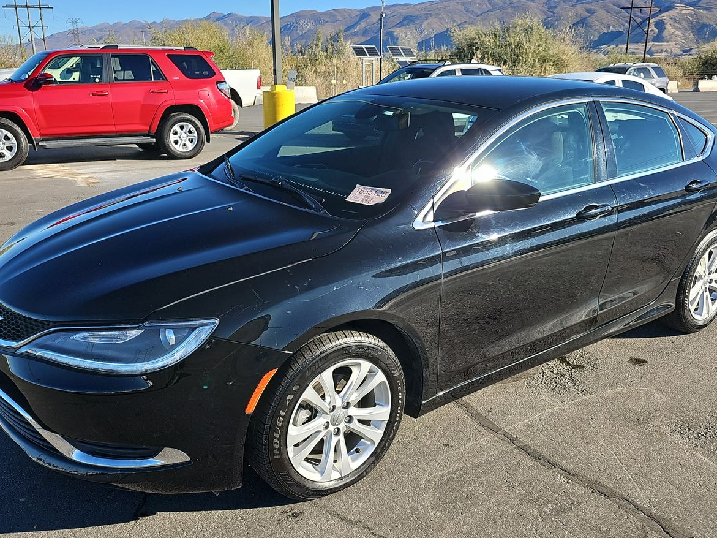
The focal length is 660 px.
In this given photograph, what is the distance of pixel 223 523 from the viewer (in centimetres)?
263

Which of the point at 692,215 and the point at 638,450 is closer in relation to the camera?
the point at 638,450

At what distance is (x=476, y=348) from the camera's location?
3140 mm

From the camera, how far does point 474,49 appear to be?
1388 inches

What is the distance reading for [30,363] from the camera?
2.42 m

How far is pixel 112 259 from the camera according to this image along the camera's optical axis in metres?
2.76

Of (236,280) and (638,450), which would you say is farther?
(638,450)

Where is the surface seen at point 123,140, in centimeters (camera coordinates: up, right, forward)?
(217, -396, 1117)

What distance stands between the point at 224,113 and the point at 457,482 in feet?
34.3

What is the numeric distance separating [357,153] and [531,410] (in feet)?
5.46

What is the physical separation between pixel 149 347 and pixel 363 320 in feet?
2.75

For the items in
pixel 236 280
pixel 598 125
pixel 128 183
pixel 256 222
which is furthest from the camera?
pixel 128 183

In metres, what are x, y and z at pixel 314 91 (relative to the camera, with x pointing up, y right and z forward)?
(7.55, -1.89, 28.29)

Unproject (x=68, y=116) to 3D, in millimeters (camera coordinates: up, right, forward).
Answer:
(2465, -4680, 10672)

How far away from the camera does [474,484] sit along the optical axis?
2899mm

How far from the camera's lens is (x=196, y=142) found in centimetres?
1202

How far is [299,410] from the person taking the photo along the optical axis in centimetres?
262

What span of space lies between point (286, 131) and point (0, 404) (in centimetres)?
229

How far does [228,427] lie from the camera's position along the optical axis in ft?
8.04

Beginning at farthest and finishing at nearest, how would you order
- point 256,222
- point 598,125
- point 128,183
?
point 128,183 → point 598,125 → point 256,222

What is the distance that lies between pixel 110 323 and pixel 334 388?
917mm

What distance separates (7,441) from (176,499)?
95 cm

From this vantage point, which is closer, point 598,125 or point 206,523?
point 206,523
